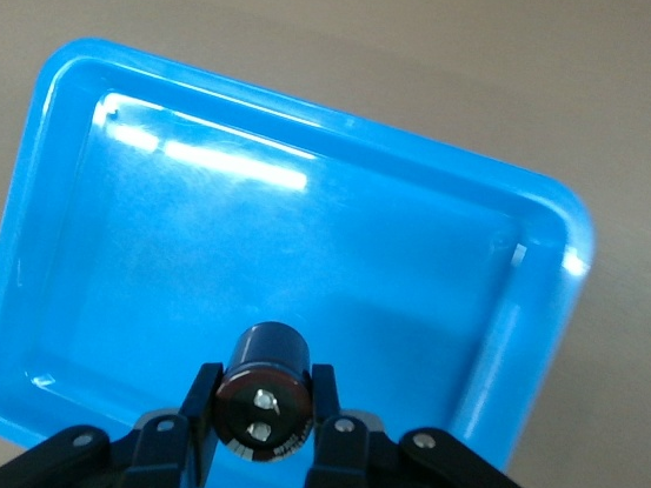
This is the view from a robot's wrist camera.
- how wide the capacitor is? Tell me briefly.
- The capacitor is approximately 2.7 cm in width.
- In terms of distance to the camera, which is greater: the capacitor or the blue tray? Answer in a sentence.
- Between the capacitor and the blue tray, the one lying at greater depth is the blue tray.
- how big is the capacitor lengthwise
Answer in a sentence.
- The actual length of the capacitor is close to 4.6 cm.
